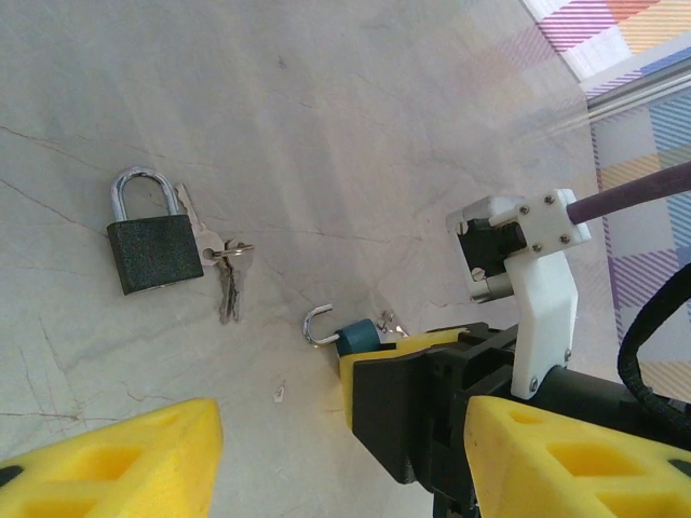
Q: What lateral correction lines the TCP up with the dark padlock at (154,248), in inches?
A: Left by 2.9 in.
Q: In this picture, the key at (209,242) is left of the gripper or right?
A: Left.
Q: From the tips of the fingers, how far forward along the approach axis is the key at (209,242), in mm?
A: 110 mm.
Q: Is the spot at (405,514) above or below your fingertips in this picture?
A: Below.
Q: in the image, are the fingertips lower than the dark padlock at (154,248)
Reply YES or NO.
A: YES.
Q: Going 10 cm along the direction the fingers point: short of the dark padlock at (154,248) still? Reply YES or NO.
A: NO.
